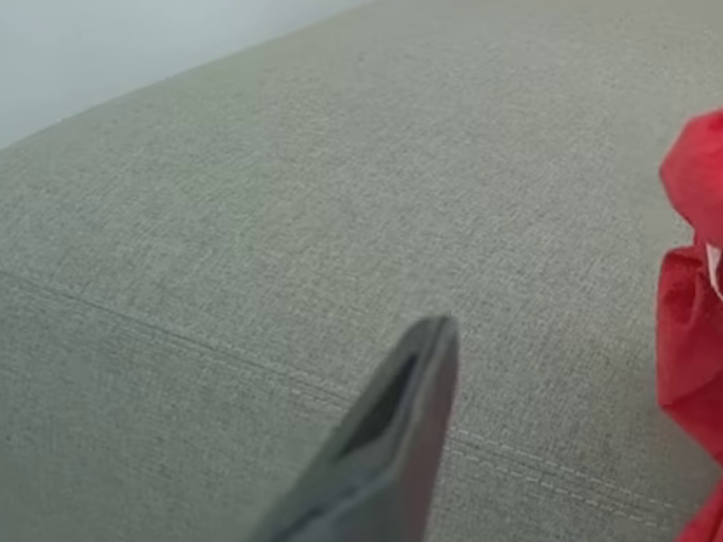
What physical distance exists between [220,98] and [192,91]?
2.5 centimetres

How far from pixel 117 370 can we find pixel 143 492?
0.191 feet

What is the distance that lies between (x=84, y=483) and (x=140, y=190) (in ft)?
0.48

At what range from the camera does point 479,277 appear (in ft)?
1.32

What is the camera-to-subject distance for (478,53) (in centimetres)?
61.2

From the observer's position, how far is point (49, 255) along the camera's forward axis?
459 mm

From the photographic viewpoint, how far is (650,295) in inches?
15.08

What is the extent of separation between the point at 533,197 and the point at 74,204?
0.750ft

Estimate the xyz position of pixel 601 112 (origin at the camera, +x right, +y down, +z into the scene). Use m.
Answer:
(0.151, -0.103, 0.527)

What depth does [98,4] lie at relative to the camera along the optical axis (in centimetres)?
71.4

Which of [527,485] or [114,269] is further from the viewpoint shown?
[114,269]

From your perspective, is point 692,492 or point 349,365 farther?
point 349,365

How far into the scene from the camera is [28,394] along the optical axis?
452 mm

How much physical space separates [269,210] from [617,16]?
0.39m

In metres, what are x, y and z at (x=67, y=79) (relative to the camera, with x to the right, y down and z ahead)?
(-0.207, -0.140, 0.711)

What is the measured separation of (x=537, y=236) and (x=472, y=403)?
4.16 inches

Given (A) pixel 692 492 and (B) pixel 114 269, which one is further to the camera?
(B) pixel 114 269

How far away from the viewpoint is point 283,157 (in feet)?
1.62

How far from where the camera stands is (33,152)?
525mm

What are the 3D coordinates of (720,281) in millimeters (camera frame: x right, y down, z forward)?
(97, 2, 217)

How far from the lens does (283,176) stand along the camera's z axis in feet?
1.56
